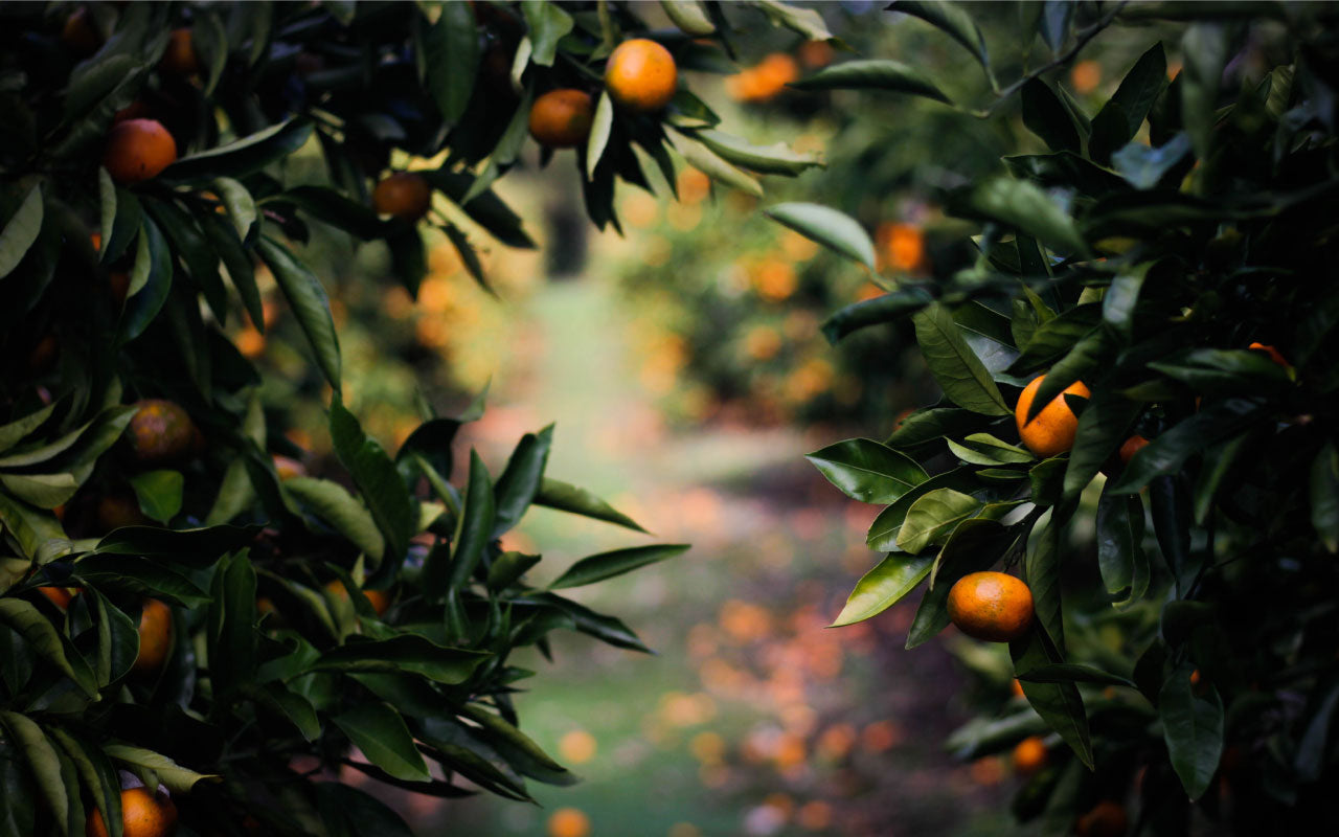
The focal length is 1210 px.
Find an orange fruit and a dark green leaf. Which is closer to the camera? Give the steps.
Orange fruit: at (991, 607), depth ≈ 76.9 cm
Dark green leaf: at (875, 80), depth ≈ 87.1 cm
Comparison: 76.9 < 87.1
Closer to the camera: orange fruit
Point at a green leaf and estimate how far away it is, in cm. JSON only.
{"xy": [403, 658], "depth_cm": 88.1}
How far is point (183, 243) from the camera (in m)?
0.95
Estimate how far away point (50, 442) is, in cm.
93.1
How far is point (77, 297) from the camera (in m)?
0.99
